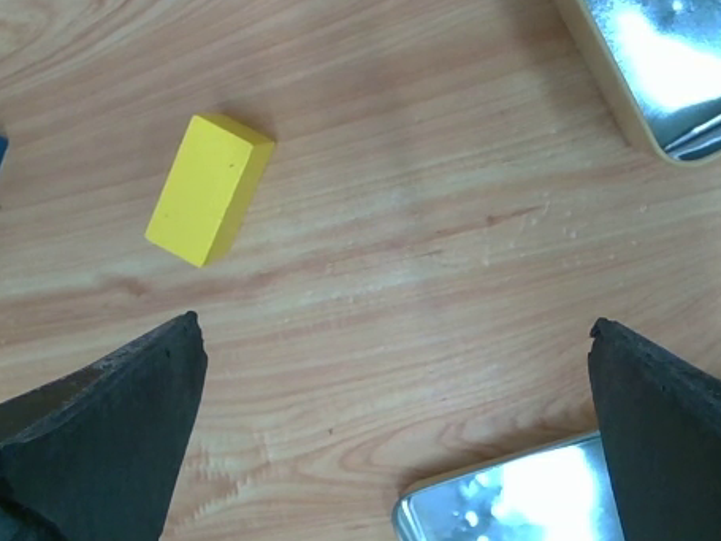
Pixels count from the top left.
- the yellow block seen at x=224, y=154 breadth: 3.0 cm.
- the yellow block seen at x=224, y=154 span: 5.3 cm.
- sensor-to-yellow block seen at x=224, y=154 distance: 23.9 cm.
